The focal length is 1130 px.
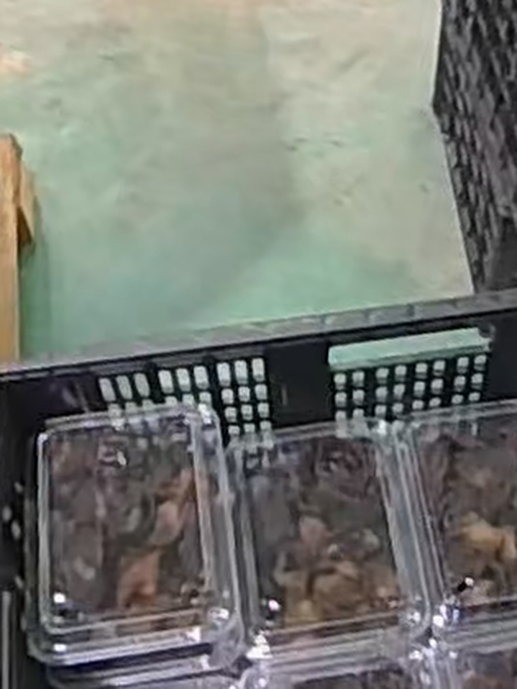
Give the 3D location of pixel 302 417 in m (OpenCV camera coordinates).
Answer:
(0.032, 0.053, 0.813)

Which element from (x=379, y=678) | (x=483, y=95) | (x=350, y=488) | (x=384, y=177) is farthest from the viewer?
(x=384, y=177)

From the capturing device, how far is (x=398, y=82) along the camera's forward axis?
205.3 cm

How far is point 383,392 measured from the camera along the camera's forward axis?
0.83 m

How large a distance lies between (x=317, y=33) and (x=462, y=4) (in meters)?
0.48

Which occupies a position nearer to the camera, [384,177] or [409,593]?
[409,593]

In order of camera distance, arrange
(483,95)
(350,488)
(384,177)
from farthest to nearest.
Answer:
(384,177), (483,95), (350,488)

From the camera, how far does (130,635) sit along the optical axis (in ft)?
2.35

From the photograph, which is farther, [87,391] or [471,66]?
[471,66]

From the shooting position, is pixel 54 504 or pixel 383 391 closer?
pixel 54 504

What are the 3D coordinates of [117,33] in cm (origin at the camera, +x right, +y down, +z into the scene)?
(-25.8, -57.5, 215.2)

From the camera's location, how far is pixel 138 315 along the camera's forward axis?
1.87m

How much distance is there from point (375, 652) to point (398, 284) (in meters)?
1.08

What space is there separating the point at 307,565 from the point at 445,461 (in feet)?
0.41

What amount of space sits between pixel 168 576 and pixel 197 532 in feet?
0.11

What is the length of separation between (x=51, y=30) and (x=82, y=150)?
0.26 meters

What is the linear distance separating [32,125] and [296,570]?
145.6cm

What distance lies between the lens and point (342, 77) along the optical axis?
6.778 feet

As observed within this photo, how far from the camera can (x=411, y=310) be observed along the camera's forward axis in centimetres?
75.0

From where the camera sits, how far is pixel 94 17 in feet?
7.13

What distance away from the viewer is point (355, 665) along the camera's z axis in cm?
72.2

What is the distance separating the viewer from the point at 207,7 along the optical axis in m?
2.16

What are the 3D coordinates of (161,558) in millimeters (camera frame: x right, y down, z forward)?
(-62, 139, 730)
